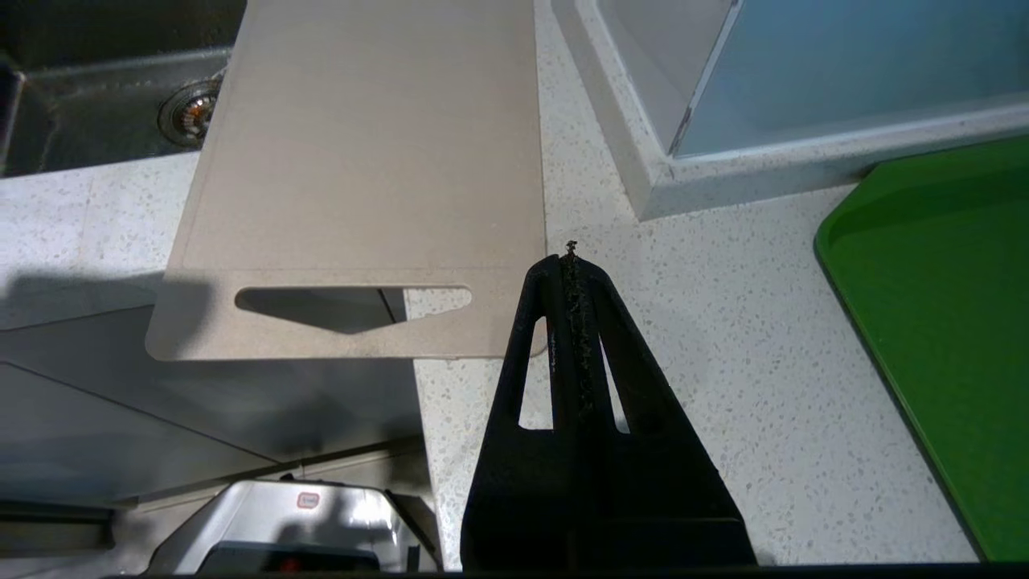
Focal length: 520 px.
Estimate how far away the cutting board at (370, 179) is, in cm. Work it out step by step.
Physical size ~ 24.7 cm
Edges: (194, 179), (541, 179)
Size in the image = 541 - 194 = 347 px
Depth = focal length * physical size / size in the image = 520 * 24.7 / 347 = 37.0 cm
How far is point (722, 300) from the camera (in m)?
0.34
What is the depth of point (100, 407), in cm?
54.0
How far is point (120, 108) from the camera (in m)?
0.69
